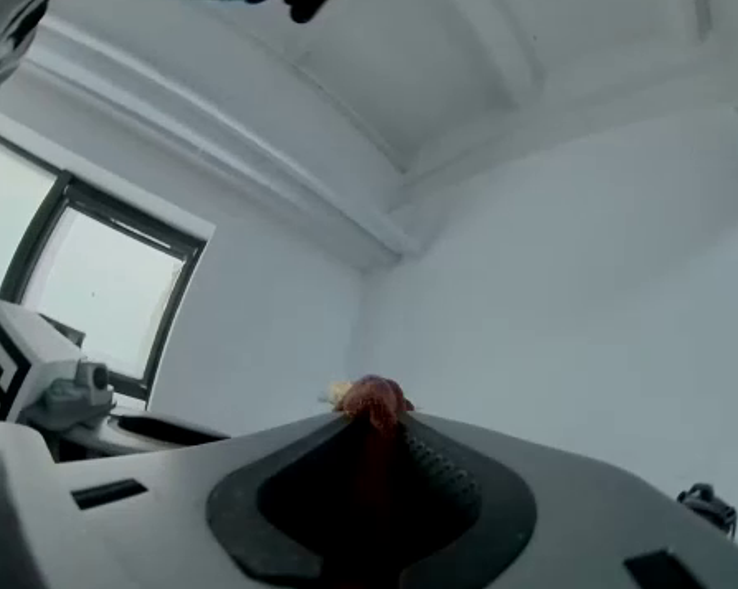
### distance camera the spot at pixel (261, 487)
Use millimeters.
Somewhere near 51 millimeters.

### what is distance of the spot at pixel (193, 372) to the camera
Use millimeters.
Approximately 1031 millimeters.

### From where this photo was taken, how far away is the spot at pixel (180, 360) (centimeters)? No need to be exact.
Somewhere near 100 centimeters.

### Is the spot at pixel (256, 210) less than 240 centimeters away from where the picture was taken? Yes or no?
yes

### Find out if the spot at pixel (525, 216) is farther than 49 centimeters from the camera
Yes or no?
yes

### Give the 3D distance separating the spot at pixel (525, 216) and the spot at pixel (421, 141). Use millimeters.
Somewhere around 1585 millimeters.

